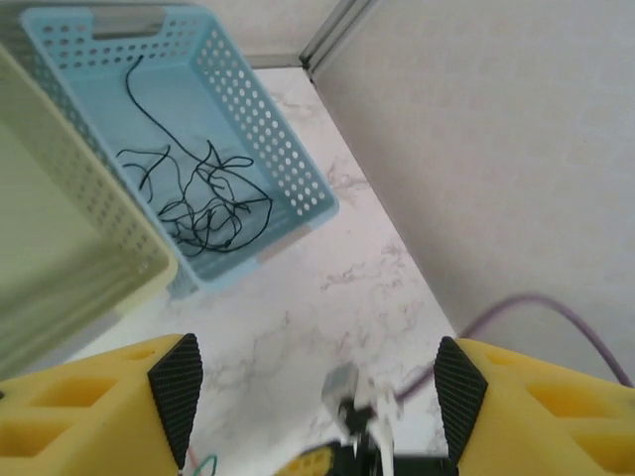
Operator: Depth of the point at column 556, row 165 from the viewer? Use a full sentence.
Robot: The range from the camera to the point at column 556, row 165 is 20 in.
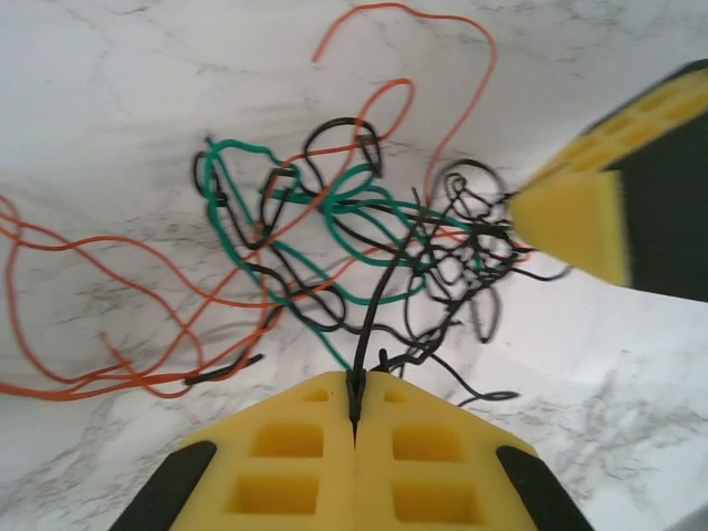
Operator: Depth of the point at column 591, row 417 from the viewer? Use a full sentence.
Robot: The range from the camera to the point at column 591, row 417 is 10 in.
